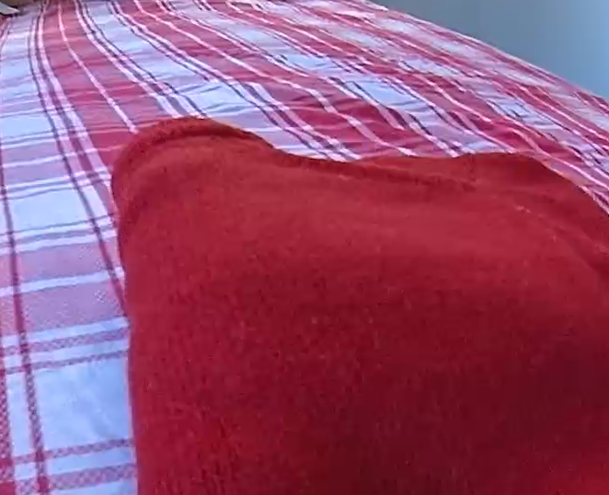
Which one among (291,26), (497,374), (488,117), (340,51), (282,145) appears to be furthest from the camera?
(291,26)

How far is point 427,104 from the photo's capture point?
1.720 feet

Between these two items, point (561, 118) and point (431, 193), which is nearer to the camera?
point (431, 193)

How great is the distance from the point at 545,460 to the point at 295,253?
86mm

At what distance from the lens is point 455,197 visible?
20.7 centimetres

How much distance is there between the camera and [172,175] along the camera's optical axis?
0.204 metres

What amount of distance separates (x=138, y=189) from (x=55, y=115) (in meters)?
0.301

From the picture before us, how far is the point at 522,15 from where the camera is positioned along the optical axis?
6.262 ft

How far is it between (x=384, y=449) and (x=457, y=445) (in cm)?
1.9

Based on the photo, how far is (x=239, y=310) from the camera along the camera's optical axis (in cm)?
14.3

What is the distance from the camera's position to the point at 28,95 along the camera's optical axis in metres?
0.516

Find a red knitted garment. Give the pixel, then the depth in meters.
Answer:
(425, 419), 0.126 meters

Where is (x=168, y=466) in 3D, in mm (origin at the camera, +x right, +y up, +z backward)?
(-29, -47, -113)

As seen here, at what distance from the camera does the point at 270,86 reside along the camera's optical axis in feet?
1.731

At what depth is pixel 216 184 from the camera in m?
0.196

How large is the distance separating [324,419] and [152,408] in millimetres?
41

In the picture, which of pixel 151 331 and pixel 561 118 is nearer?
pixel 151 331

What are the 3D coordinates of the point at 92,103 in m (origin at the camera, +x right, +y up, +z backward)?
(-0.181, 0.138, -0.478)
